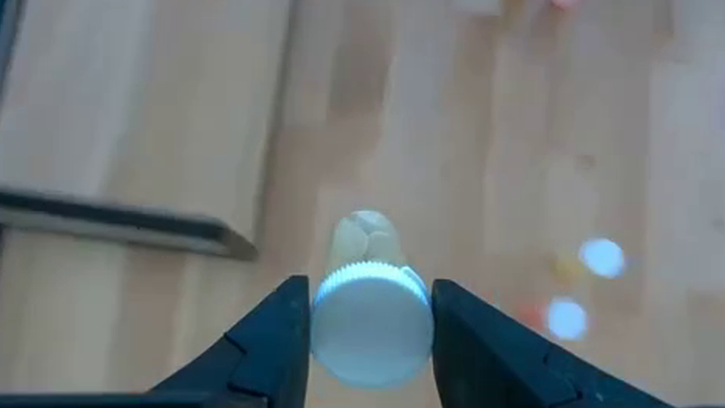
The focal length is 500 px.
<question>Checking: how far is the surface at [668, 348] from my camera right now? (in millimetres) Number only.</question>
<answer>436</answer>
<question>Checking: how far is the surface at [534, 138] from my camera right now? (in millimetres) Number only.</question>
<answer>456</answer>
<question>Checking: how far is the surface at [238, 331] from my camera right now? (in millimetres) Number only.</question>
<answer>76</answer>
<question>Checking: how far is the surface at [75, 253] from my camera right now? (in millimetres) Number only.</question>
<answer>380</answer>
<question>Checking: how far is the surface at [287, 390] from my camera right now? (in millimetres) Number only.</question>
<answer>66</answer>
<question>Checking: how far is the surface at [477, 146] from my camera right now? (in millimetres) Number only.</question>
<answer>447</answer>
